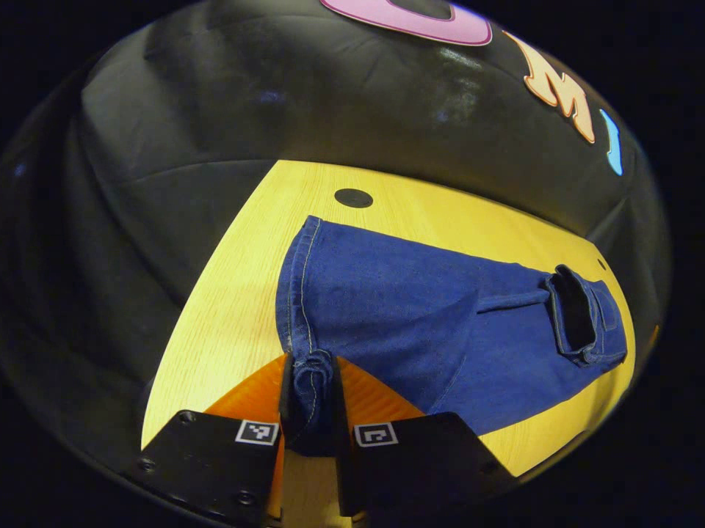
Prompt: Q: distance between the point at (176,295) and the point at (355,255) (cm)? Spell it out.
Response: fifty-eight centimetres

Prompt: Q: distance between the point at (286,293) and the point at (175,364) (cm)? Spell it out.
Response: eleven centimetres

Prompt: Q: distance between the point at (500,157) and the point at (384,238) (cm)? Spell it out.
Response: thirty-five centimetres

Prompt: I need to know if the point at (384,238) is closer than 60 centimetres to the camera.
Response: yes

Prompt: Is the point at (175,364) set back farther from the camera than the point at (194,208)?
Response: no

Prompt: what is the distance from camera to the point at (176,295) minus the distance to the point at (286,293)
I need it in cm. Spell it out.
Response: thirty-three centimetres

Prompt: Need to know how much deeper the point at (500,157) is than the point at (355,255). I need it in cm. Spell it out.
Response: thirteen centimetres

